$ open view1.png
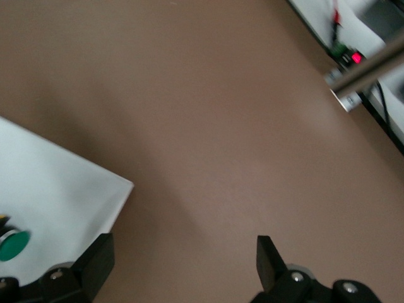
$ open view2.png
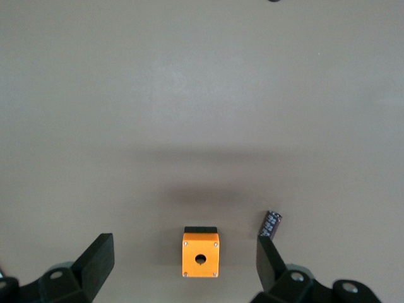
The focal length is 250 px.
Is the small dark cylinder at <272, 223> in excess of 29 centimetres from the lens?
yes

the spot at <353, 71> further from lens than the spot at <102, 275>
yes

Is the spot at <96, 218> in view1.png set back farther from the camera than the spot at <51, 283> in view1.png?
yes

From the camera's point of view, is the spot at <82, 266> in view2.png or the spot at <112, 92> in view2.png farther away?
That's the spot at <112, 92> in view2.png.

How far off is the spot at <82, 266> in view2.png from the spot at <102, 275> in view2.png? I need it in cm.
I get 2.3 centimetres.

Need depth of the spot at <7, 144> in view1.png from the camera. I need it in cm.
The camera is 34.0 centimetres from the spot at <7, 144> in view1.png.

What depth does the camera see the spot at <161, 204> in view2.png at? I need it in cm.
Estimated at 52.3 centimetres.

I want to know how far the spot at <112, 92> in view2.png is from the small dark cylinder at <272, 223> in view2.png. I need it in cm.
It's about 42.1 centimetres.

